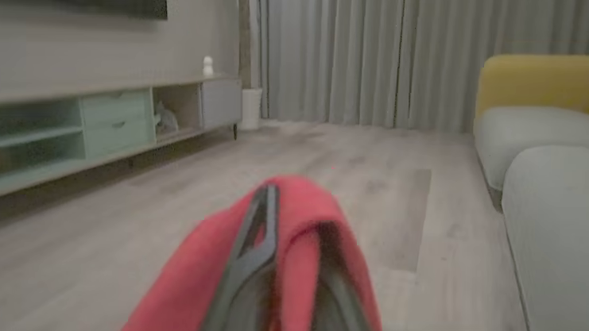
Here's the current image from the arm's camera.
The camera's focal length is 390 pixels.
The spot at pixel (370, 61) lies at roughly 3.6 metres from the camera.
The spot at pixel (514, 13) is at a depth of 3.1 metres.
From where the picture was taken, the spot at pixel (579, 94) is about 2.3 metres away.
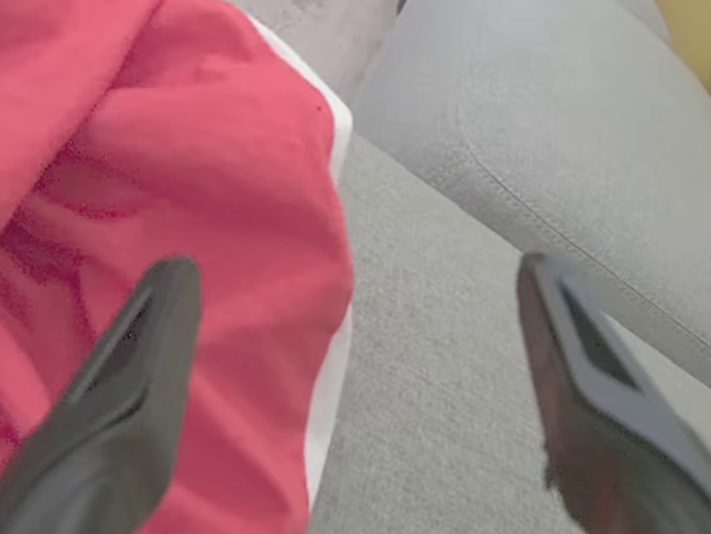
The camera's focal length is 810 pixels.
The spot at pixel (340, 62) lies at roughly 1.4 metres from the camera.
The spot at pixel (280, 453) is at a depth of 0.2 metres.
From where the picture was taken, the spot at pixel (269, 433) is about 0.2 metres away.
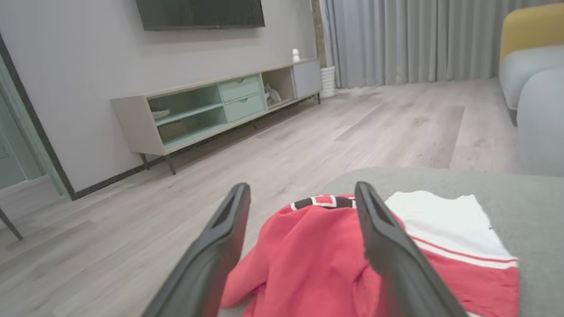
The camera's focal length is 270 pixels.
The spot at pixel (110, 247) lies at roughly 1.1 metres from the camera.
The spot at pixel (458, 282) is at a depth of 0.2 metres.
From where the picture was taken, the spot at pixel (181, 82) is about 2.1 metres away.
